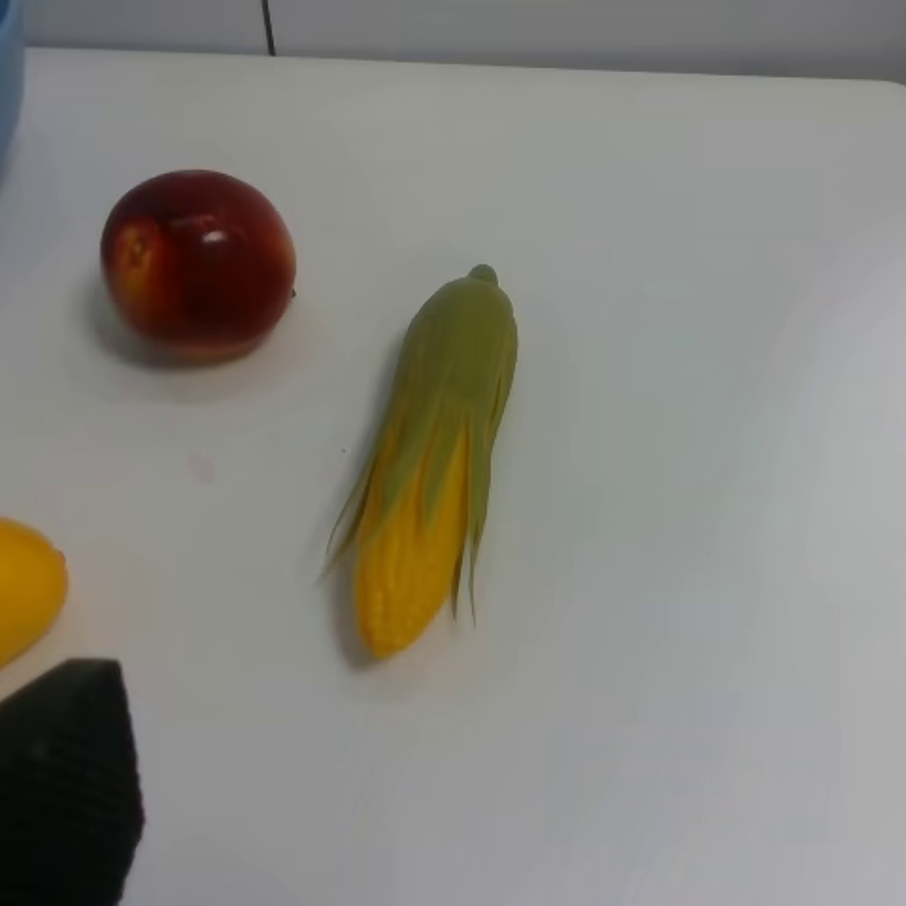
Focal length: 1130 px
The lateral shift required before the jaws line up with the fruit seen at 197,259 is 15.5 centimeters to the left.
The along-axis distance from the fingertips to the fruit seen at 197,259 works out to 35.8 centimeters.
